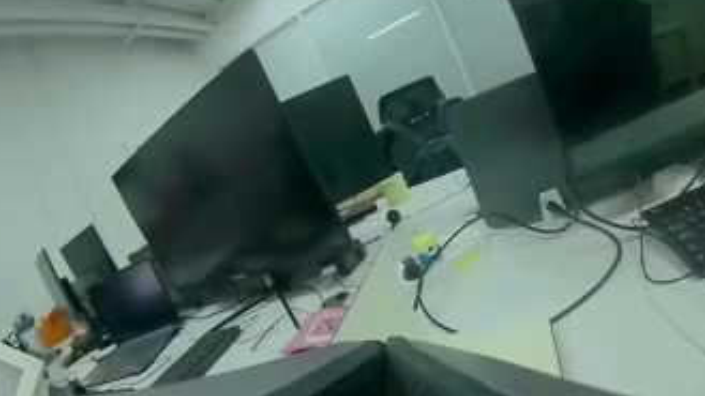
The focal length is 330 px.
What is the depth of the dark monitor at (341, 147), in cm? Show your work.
Actual size ≈ 39.2 cm
Edges: (314, 88), (361, 191)
Size in the image = √((361 − 314)² + (191 − 88)²) = 113 px
Depth = focal length × actual size / size in the image = 330 × 39.2 / 113 = 114.5 cm
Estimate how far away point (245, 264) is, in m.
0.665
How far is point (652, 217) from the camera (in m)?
0.362
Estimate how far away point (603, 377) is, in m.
0.240
